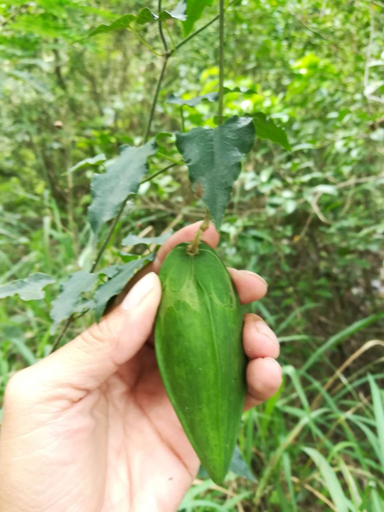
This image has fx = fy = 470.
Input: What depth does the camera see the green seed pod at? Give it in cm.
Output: 23.3 centimetres
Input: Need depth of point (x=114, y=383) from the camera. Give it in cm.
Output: 32.7 centimetres
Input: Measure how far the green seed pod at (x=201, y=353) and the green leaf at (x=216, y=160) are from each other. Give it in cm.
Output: 9.5 centimetres
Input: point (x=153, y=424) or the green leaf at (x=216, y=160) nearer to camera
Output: the green leaf at (x=216, y=160)
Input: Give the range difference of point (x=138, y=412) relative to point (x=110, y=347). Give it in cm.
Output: 7.3 centimetres
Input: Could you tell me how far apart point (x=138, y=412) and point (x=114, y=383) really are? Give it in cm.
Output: 2.8 centimetres
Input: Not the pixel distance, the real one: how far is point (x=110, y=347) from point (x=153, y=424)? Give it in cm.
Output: 10.1 centimetres
